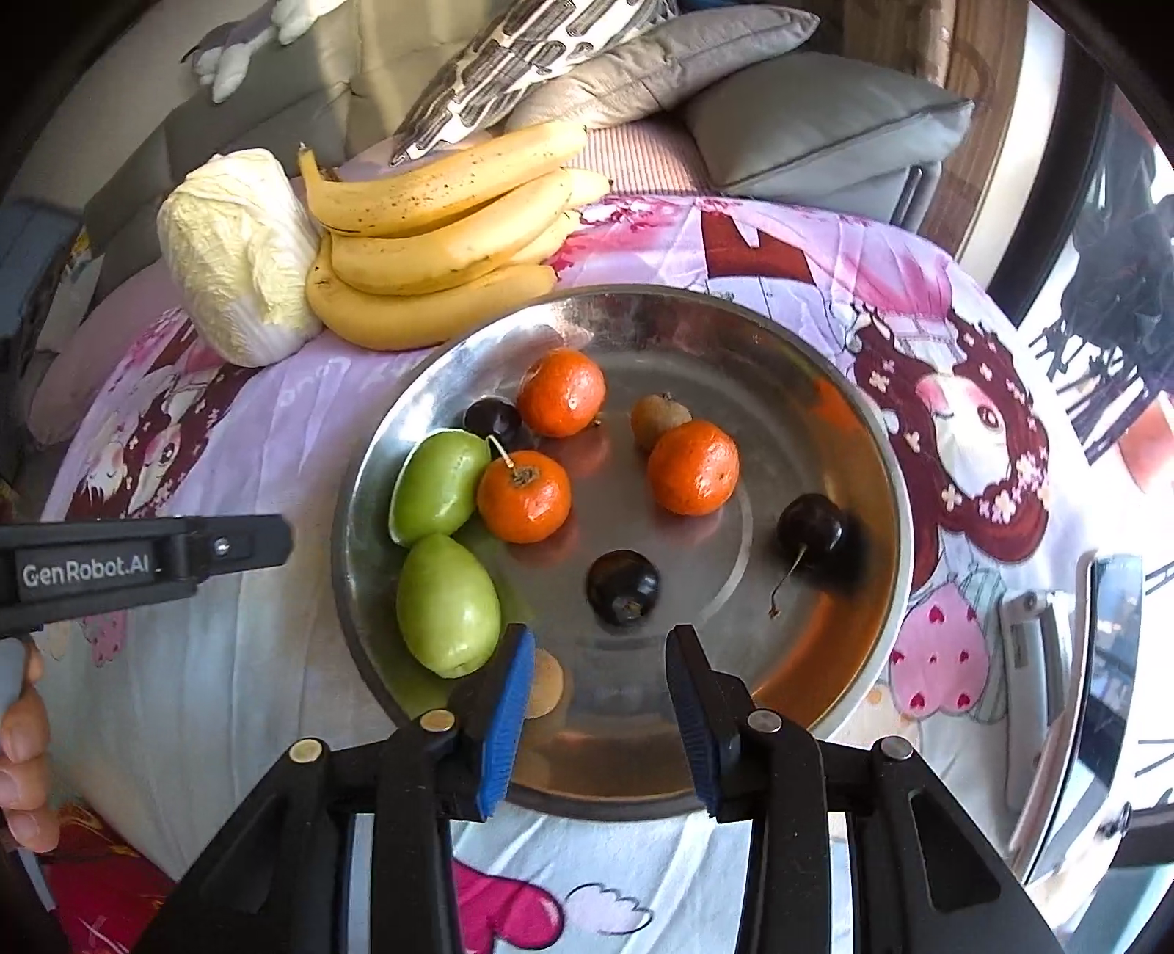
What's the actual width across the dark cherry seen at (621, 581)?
2.6 centimetres
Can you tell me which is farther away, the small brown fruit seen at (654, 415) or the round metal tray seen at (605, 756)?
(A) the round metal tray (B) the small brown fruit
B
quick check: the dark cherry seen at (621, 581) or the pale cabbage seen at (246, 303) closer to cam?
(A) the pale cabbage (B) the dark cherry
B
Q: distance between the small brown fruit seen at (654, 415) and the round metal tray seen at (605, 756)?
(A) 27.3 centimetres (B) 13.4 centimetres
B
